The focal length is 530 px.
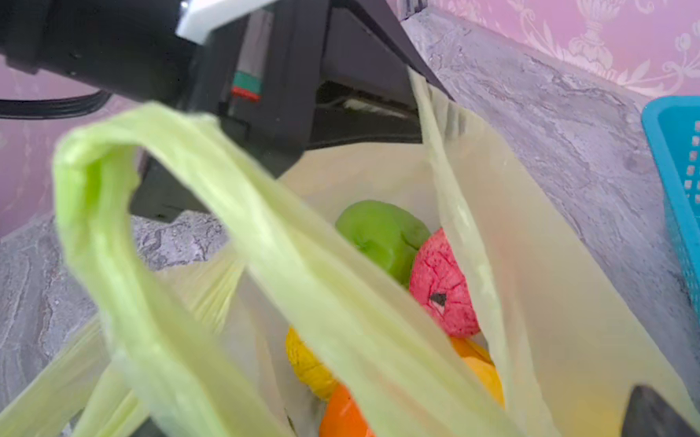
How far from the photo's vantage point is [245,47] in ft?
0.42

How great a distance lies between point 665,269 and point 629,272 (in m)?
0.03

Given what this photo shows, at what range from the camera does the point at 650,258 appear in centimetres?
44.8

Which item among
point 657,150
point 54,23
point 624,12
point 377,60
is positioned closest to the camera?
point 54,23

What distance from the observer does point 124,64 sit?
0.446 feet

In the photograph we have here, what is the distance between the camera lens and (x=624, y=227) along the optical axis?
1.553 ft

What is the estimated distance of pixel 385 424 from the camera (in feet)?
0.30

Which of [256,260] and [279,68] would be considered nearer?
[256,260]

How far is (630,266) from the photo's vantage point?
44.6 centimetres

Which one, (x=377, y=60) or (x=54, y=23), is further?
(x=377, y=60)

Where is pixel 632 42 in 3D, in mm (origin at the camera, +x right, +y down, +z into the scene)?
(340, -197, 581)

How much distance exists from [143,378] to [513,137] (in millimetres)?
537

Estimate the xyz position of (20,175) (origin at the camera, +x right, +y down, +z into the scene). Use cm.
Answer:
(-36.6, -5.2, 63.9)

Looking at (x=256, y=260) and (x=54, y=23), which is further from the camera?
(x=54, y=23)

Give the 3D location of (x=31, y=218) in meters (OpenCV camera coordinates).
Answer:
(-0.368, -0.007, 0.672)

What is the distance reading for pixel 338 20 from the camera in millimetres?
149

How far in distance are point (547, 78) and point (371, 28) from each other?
1.789 feet

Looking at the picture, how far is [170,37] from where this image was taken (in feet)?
0.43

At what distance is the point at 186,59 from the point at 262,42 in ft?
0.07

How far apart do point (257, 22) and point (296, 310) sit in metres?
0.07

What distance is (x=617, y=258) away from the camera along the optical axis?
1.489ft

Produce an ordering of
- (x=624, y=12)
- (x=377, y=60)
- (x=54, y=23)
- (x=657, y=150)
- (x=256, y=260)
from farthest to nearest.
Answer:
(x=624, y=12) > (x=657, y=150) > (x=377, y=60) > (x=54, y=23) > (x=256, y=260)

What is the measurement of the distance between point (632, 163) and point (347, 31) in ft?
1.54
